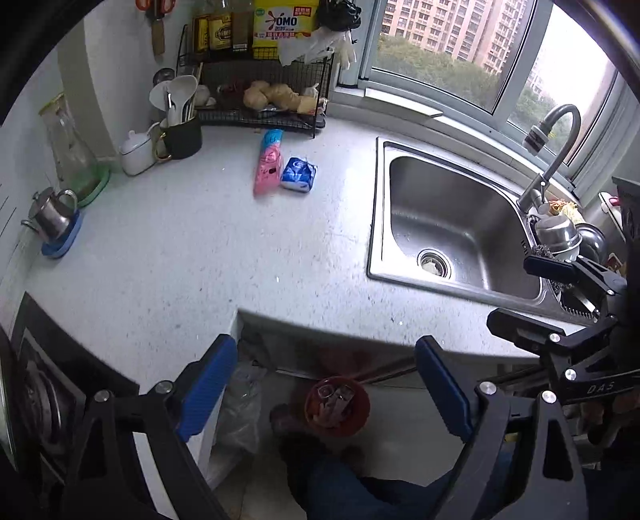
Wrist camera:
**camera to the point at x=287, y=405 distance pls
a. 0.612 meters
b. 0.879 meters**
b

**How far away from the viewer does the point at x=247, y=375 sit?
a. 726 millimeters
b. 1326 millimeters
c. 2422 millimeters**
a

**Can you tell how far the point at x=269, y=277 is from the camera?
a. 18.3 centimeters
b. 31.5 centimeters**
b

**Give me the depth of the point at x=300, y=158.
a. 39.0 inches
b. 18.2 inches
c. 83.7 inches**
b

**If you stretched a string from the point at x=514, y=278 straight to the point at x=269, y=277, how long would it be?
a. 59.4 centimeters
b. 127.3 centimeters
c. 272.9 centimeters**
a

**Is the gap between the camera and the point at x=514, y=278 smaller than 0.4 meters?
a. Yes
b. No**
b

